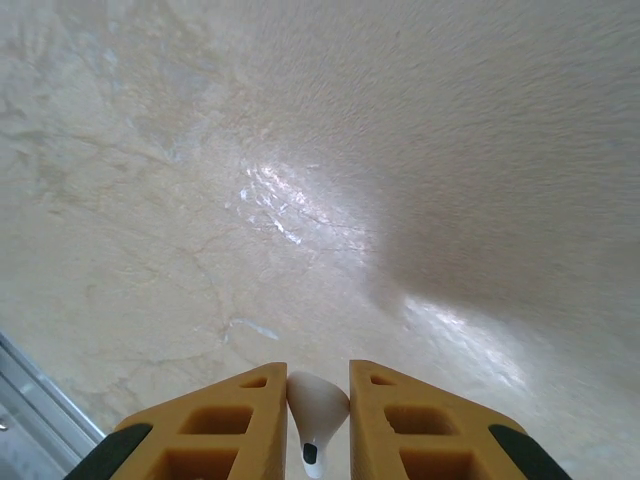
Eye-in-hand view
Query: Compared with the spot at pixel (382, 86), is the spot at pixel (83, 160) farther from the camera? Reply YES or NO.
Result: YES.
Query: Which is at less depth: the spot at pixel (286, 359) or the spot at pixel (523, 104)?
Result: The spot at pixel (523, 104).
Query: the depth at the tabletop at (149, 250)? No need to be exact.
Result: 155 mm.
